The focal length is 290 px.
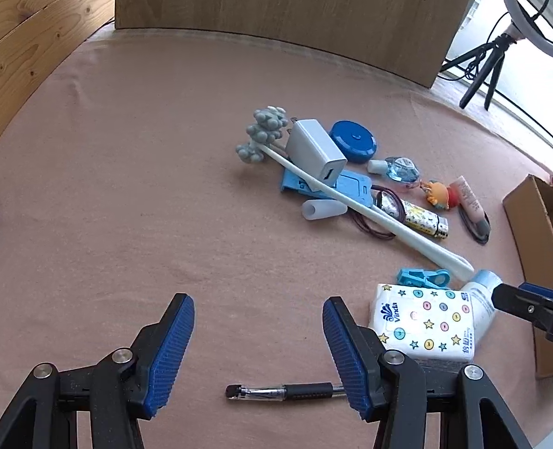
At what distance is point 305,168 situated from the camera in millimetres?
213

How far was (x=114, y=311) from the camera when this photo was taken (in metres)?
0.155

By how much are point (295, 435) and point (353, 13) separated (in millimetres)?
496

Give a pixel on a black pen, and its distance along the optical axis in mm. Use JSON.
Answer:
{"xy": [285, 392], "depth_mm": 148}

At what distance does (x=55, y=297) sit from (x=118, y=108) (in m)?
0.189

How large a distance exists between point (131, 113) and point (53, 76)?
166mm

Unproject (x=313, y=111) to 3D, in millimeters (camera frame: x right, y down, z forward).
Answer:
(42, -122, 292)

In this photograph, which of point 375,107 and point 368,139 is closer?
point 368,139

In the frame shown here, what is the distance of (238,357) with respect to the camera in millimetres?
162

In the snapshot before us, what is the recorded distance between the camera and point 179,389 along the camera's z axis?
143mm

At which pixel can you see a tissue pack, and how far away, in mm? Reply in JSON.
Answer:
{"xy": [425, 326], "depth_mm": 158}

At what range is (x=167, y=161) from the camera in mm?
219

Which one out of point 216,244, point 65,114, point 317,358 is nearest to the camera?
point 317,358

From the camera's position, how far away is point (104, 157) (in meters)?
0.207

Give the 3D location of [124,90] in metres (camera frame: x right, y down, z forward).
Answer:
(-0.161, -0.145, 0.251)

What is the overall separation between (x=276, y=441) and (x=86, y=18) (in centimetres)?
55.5

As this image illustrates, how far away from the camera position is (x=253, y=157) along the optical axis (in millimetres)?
208

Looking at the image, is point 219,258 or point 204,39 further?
point 204,39

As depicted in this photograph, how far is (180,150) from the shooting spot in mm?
227
